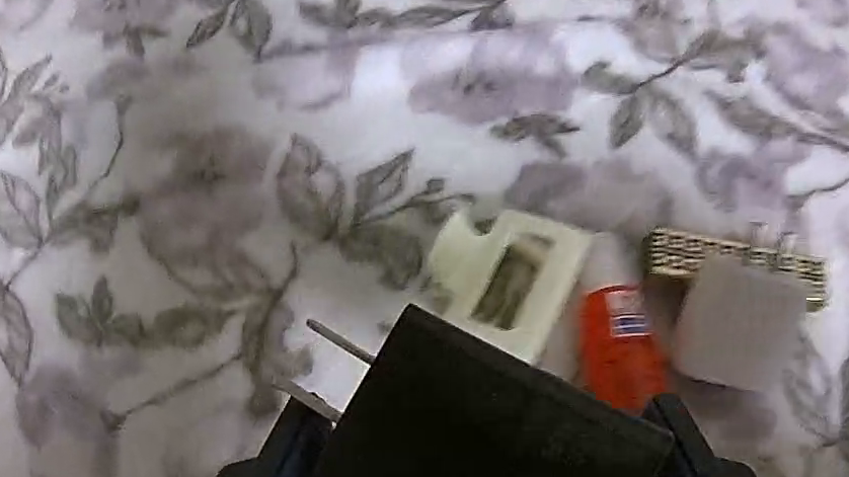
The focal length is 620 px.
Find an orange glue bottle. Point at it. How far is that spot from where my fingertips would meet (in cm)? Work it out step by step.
Where the fingertips would meet: at (478, 408), depth ~ 13.1 cm
Orange glue bottle: at (619, 353), depth ~ 20.8 cm
Forward = object depth - fingertip depth = 20.8 - 13.1 = 7.7 cm
Right of the fingertips ~ 4.8 cm
Down from the fingertips ~ 0.2 cm
Straight-line distance = sqrt(forward**2 + right**2 + down**2) = sqrt(7.7**2 + 4.8**2 + 0.2**2) = 9.1 cm
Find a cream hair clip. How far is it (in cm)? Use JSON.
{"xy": [512, 280], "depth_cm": 21.0}
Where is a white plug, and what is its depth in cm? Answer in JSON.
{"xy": [737, 334], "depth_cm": 20.2}
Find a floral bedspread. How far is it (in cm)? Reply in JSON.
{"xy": [97, 197], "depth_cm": 23.4}
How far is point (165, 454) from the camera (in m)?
0.20
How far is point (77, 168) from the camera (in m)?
0.24
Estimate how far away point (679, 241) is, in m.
0.23
